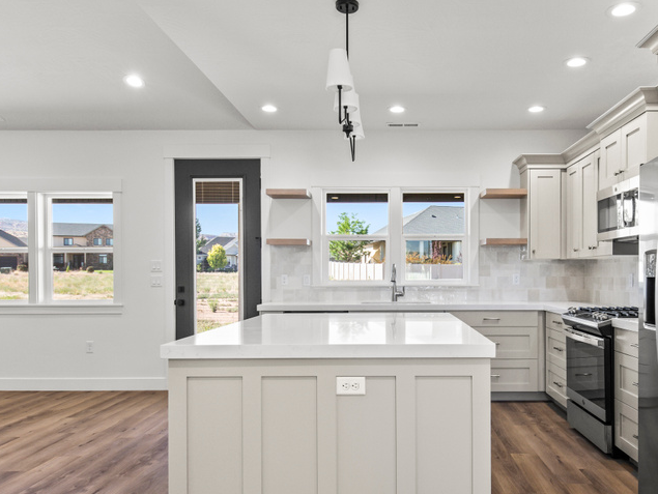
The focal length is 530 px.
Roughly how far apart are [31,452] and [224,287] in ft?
7.30

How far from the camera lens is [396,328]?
2.48m

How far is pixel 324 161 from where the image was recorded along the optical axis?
5427 mm

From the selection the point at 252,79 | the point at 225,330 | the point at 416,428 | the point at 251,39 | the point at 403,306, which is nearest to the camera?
the point at 416,428

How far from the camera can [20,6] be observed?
3.54 meters

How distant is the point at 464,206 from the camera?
527 centimetres

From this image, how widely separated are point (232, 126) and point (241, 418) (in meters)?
3.92

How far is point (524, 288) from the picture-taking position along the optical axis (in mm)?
5087

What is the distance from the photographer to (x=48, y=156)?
18.9 feet

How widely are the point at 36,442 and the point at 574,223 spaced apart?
454 cm

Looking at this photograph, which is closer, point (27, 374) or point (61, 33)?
point (61, 33)

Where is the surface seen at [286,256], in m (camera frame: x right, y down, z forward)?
(-0.40, 0.11, 5.40)

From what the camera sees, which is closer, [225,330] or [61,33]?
[225,330]

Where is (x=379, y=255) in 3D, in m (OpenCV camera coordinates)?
(0.53, 0.09, 5.33)

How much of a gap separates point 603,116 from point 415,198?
2.03 meters

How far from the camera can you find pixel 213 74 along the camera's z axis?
12.9 feet

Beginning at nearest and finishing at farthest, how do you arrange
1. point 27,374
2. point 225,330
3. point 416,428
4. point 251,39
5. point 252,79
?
point 416,428, point 225,330, point 251,39, point 252,79, point 27,374

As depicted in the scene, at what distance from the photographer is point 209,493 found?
2.08 metres

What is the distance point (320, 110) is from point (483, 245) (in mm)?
2026

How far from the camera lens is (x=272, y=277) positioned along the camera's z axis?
541 cm

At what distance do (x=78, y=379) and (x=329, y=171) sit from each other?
3284 mm

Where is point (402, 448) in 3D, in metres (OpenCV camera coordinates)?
(0.29, 0.79, 1.99)

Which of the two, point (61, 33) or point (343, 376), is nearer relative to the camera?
point (343, 376)
